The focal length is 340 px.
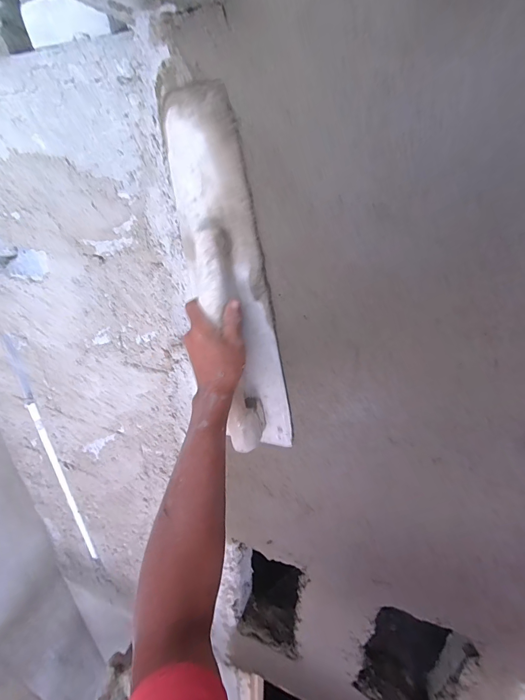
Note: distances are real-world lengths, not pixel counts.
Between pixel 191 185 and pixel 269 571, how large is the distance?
1084 millimetres

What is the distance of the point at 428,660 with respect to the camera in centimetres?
91.1

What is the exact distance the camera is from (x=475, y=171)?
310mm

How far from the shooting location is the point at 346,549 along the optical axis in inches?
24.11

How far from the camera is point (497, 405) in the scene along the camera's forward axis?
0.392m

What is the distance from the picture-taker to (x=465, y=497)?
1.534ft

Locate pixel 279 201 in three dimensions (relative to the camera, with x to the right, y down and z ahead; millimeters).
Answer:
(19, -170, 386)

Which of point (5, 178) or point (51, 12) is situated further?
point (5, 178)

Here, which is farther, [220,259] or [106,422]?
[106,422]

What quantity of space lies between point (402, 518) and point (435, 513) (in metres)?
0.051

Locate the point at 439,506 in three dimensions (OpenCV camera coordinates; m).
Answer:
(0.257, 0.229, 0.490)

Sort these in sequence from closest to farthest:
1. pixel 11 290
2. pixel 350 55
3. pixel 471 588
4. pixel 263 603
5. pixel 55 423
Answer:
pixel 350 55 < pixel 471 588 < pixel 11 290 < pixel 55 423 < pixel 263 603

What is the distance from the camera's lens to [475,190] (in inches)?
12.45

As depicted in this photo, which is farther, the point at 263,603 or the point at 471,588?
the point at 263,603

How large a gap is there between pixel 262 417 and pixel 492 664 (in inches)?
25.11

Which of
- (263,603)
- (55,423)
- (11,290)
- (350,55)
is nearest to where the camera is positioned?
(350,55)

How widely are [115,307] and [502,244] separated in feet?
1.882

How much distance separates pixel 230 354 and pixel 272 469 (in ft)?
0.939

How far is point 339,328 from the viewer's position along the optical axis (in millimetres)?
428

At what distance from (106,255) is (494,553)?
2.502 feet

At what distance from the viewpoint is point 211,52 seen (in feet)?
1.134

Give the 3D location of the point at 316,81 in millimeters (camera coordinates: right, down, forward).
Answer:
(52, -258, 323)

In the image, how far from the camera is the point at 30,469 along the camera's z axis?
42.81 inches
